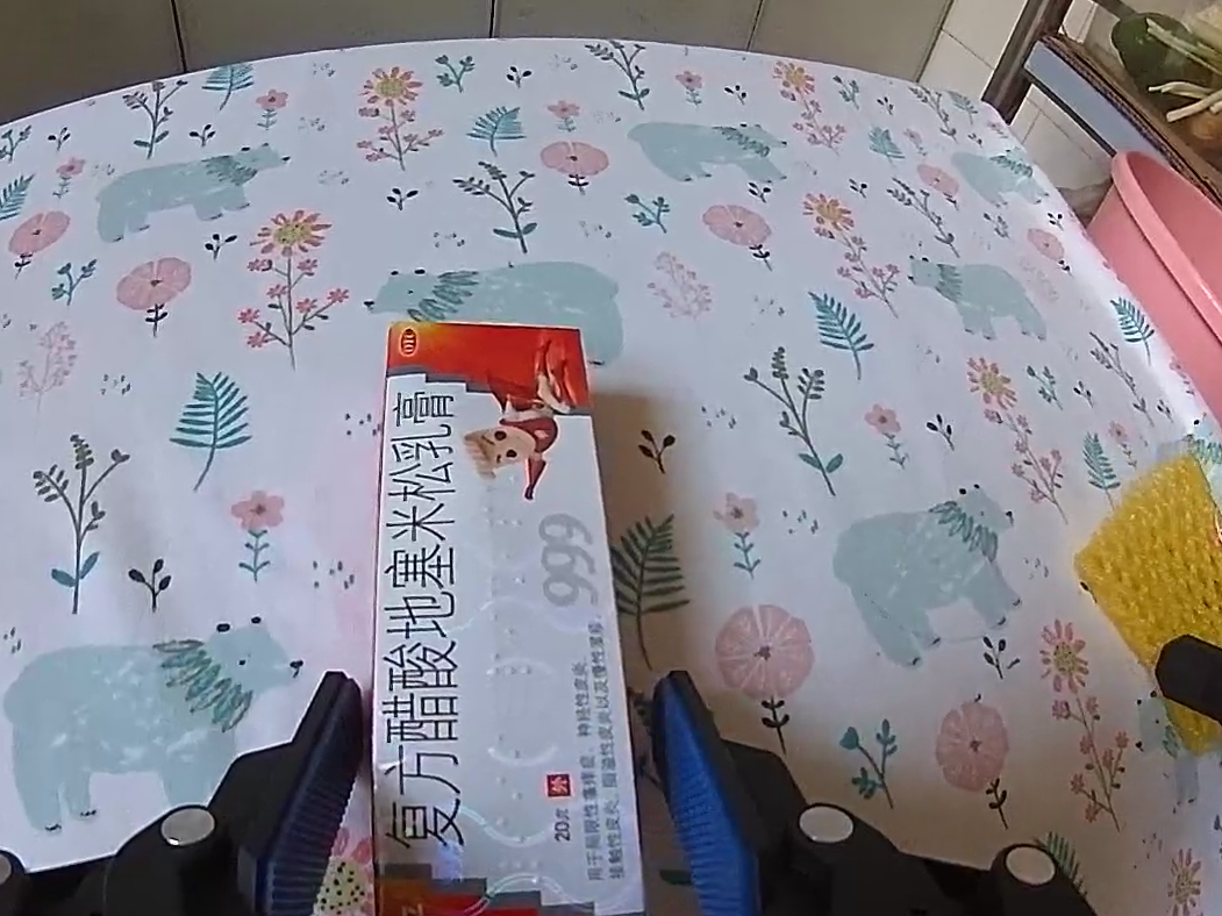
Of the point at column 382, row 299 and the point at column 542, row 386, the point at column 382, row 299 is lower.
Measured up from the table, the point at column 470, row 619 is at 2.5 centimeters.
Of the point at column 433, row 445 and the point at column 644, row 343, the point at column 433, row 445 is higher.
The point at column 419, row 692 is 2.5 centimeters above the table.
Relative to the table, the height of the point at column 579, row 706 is 2.5 centimeters.
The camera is 13.2 centimeters above the table.
